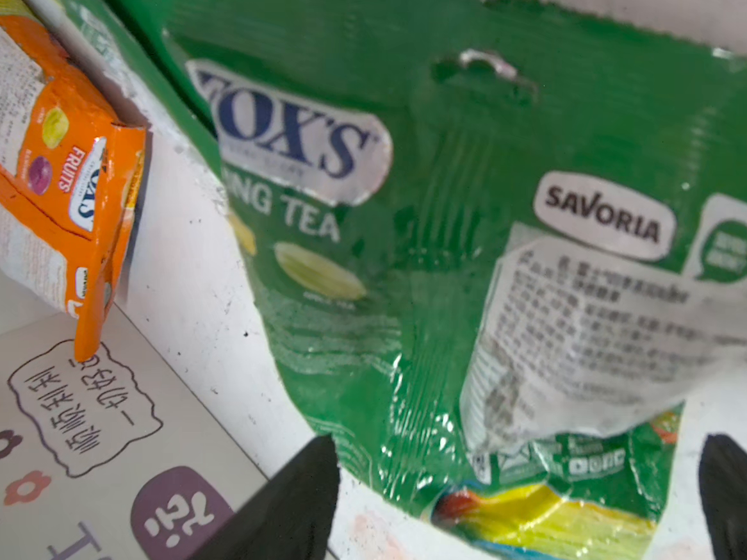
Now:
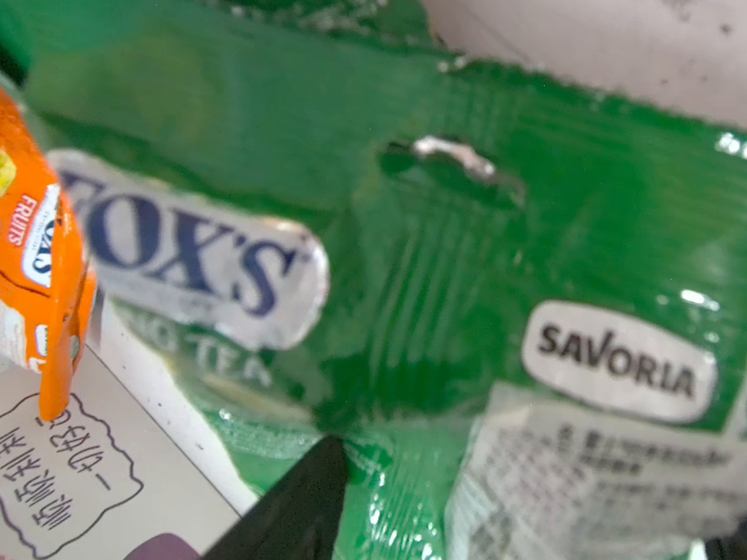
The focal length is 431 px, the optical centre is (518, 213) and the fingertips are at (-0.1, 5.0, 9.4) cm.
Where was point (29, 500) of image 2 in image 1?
[63, 428]
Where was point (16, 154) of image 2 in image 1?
[69, 110]
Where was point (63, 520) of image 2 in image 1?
[92, 447]
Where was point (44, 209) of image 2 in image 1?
[90, 160]
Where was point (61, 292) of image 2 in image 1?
[102, 235]
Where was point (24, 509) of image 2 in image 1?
[59, 435]
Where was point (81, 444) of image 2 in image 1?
[108, 385]
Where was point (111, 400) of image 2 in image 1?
[135, 350]
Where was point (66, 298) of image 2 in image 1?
[105, 241]
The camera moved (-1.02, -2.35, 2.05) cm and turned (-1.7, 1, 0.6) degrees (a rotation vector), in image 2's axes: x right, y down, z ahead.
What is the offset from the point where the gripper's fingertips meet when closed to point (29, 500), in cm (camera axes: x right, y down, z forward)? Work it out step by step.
Same point in image 1: (63, 428)
Lens distortion: small
Corrected for the turn = (63, 428) rotated by (1.7, -1, -0.6) degrees = (56, 421)
Disparity in y = 421 - 500 = -79 px
Pixels from centre = 421 - 213 = 208 px
Depth = (focal length * move down - pixels from centre * move ahead) / disparity = (431 * (-2.35) - 208 * 2.05) / (-79) = (-1012.85 - 426.4) / (-79) = -1439.25 / (-79) = 18.2 cm
Right of the camera ≈ -20.8 cm
Down from the camera ≈ 11.3 cm
From the fingertips = (right, down, depth) - fingertips = (-20.8, 11.3, 18.2) - (-0.1, 5.0, 9.4) = (-20.7, 6.3, 8.8) cm
Between the fingers? no
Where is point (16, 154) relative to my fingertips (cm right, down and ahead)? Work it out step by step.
Same point in image 1: (69, 110)
Lens distortion: small, but non-square pixels can throw off triangulation
Estimated depth ≈ 15.4 cm
Right of the camera = (x - centre x) * depth / focal length = (16 - 518) * 15.4 / 431 = -17.9 cm
Down from the camera = (y - centre y) * depth / focal length = (154 - 213) * 15.4 / 431 = -2.1 cm
From the fingertips = (right, down, depth) - fingertips = (-17.9, -2.1, 15.4) - (-0.1, 5.0, 9.4) = (-17.8, -7.1, 6.0) cm
Between the fingers? no
